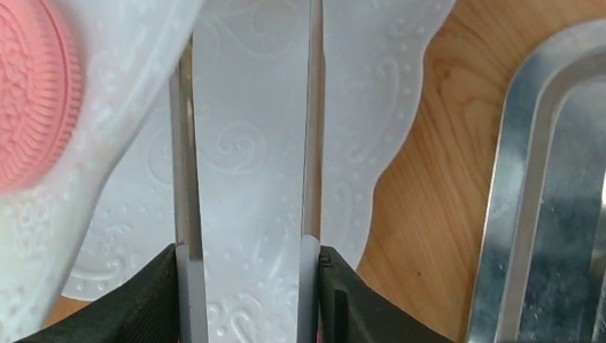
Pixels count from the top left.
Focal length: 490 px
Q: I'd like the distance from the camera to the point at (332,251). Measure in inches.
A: 5.4 inches.
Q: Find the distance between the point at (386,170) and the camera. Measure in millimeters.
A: 212 millimeters.
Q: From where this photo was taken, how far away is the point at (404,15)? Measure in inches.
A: 8.0 inches.
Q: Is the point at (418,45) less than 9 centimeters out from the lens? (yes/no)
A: No.
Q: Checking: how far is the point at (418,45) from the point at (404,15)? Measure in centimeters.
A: 1.5 centimeters.
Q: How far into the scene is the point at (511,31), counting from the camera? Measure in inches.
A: 8.1 inches.
